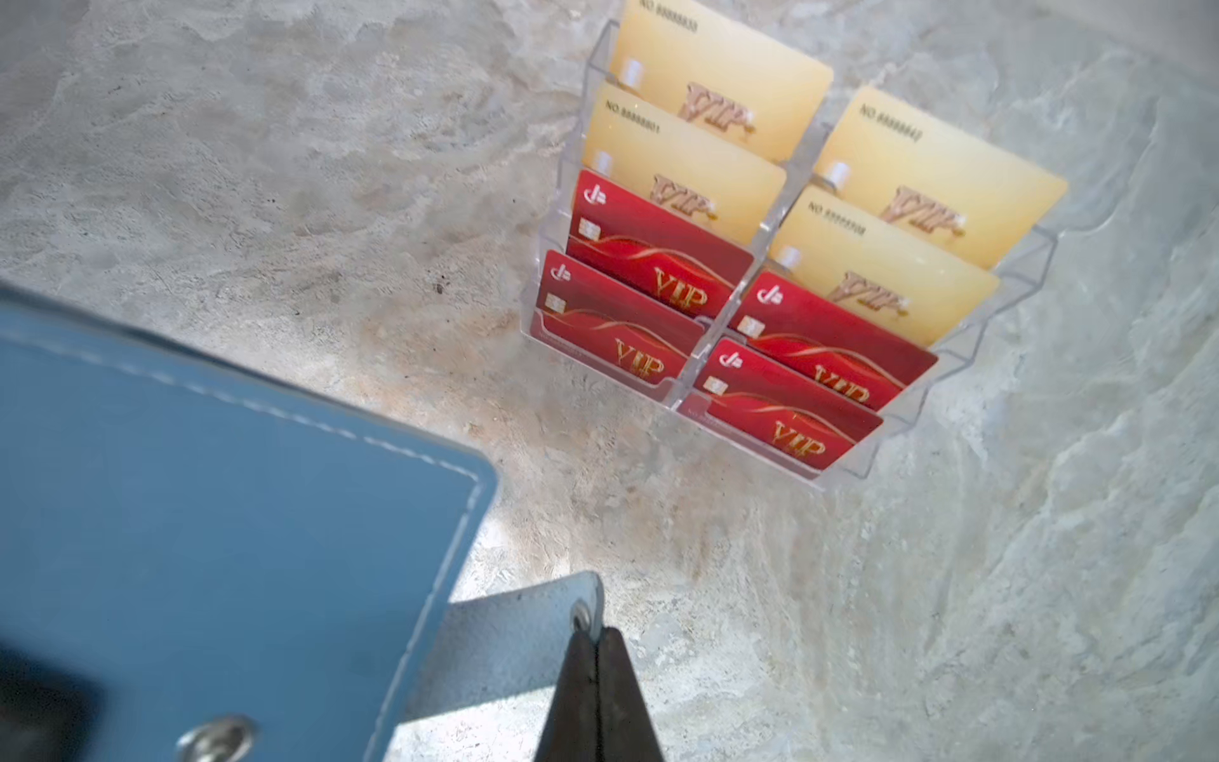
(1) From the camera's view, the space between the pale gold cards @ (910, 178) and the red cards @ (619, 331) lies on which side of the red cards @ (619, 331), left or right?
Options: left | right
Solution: right
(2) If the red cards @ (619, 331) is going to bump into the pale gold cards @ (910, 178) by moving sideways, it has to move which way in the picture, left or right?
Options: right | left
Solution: right
